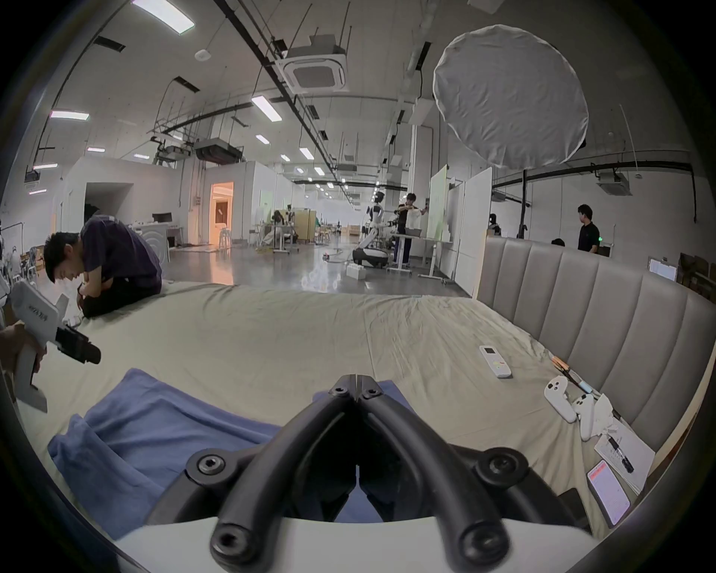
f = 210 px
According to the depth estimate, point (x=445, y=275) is 3.9 meters from the camera.
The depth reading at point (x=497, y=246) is 0.8 meters.
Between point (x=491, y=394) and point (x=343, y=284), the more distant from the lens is point (x=343, y=284).
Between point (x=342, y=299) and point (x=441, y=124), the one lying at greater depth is point (x=441, y=124).
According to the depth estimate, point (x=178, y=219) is 5.2 meters from the camera.
